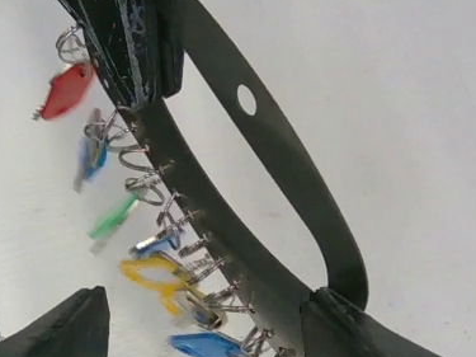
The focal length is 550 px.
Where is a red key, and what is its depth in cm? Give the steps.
Location: (71, 83)
Opposite edges: (52, 118), (80, 62)
Apparent size = √((80 − 52)² + (118 − 62)²) = 63 px
Physical size ≈ 5.4 cm
Distance = focal length × physical size ÷ apparent size = 550 × 5.4 ÷ 63 = 47.1 cm
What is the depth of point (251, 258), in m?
0.179
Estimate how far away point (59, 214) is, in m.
0.424
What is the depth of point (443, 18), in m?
0.529
